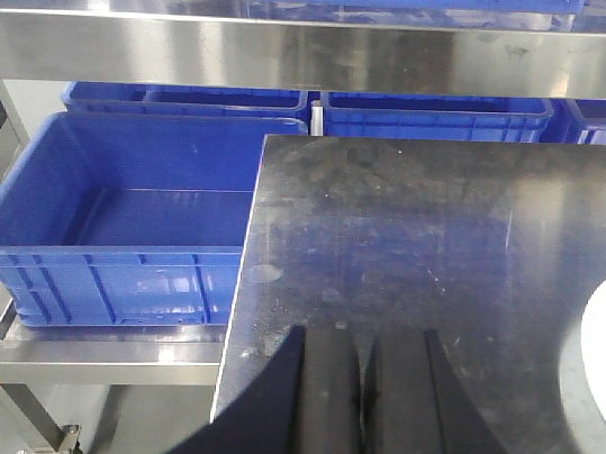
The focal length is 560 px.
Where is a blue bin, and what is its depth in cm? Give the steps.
Pixel: (81, 96)
Edge pixels: (63, 95), (308, 107)
Apparent size = sqrt((308 - 63)**2 + (107 - 95)**2) = 245 px
Real size ~ 41.0 cm
Distance from the camera = focal length * real size / apparent size = 560 * 41.0 / 245 = 93.7 cm
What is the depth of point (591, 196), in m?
0.452
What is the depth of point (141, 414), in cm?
122.5
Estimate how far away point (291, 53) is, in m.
0.437
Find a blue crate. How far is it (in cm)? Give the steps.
Pixel: (126, 208)
Edge pixels: (148, 324), (154, 116)
Apparent size = sqrt((154 - 148)**2 + (324 - 116)**2) = 208 px
Real size ~ 34.2 cm
Distance from the camera = focal length * real size / apparent size = 560 * 34.2 / 208 = 92.1 cm
